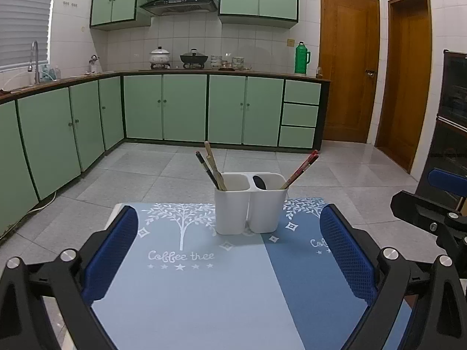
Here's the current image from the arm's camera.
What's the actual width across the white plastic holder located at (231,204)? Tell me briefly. Probably around 6.9 cm.
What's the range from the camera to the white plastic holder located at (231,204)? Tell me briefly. Close to 43.9 cm.
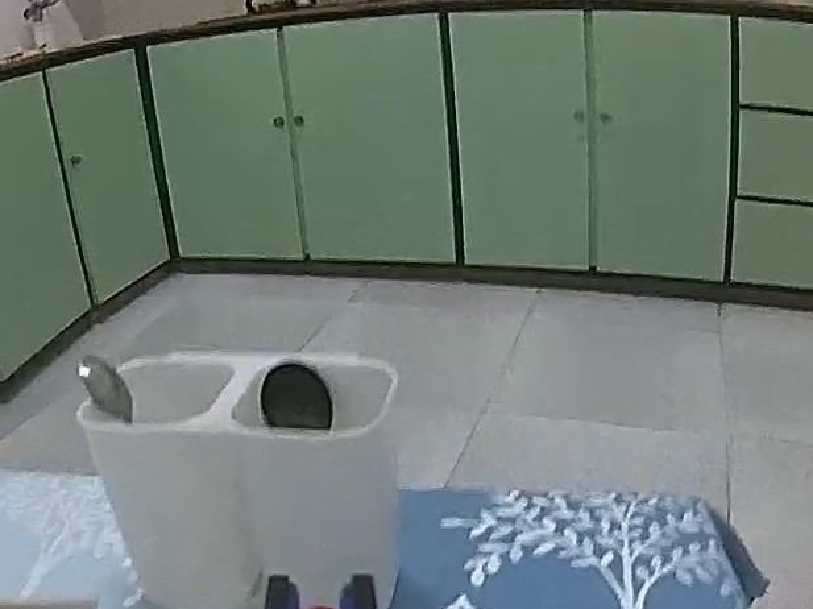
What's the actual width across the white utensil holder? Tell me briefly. Probably around 14.5 cm.
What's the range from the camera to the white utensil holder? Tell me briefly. Close to 39.1 cm.
